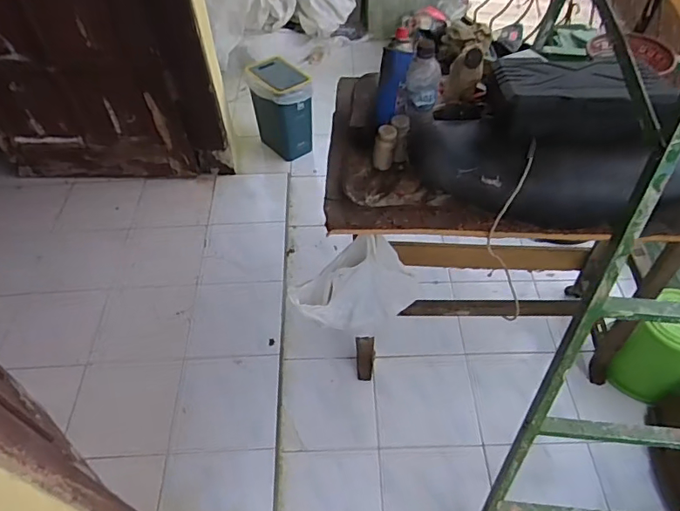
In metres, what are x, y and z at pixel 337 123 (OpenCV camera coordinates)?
(-0.004, -0.299, 1.179)

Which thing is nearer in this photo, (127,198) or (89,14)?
(89,14)

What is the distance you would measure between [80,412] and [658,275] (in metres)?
1.65

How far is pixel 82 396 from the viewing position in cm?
152.1

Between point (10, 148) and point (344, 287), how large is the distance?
1813 millimetres

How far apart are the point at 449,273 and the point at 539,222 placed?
80.5 centimetres

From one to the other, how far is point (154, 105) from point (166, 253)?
0.57 m

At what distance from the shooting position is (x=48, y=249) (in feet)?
6.34

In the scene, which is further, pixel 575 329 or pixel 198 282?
pixel 198 282

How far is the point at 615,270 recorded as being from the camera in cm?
74.9

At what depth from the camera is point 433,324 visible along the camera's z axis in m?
1.62

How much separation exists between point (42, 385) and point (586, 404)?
168.1 centimetres

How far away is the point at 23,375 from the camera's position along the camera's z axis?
60.31 inches

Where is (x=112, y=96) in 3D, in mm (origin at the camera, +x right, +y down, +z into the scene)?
(-849, -588, 1954)

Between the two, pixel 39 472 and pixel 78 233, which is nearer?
pixel 39 472

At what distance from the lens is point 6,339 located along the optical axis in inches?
63.17

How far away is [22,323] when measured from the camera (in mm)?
1659

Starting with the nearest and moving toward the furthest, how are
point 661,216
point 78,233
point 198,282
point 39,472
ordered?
point 39,472, point 661,216, point 198,282, point 78,233

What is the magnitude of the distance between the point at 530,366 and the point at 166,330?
1173mm

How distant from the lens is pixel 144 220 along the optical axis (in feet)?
6.71

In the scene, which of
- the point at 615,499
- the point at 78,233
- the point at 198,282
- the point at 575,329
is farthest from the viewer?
the point at 78,233

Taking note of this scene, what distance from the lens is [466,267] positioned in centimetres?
167.3

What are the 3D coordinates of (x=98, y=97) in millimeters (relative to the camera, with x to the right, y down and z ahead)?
(-906, -587, 1965)
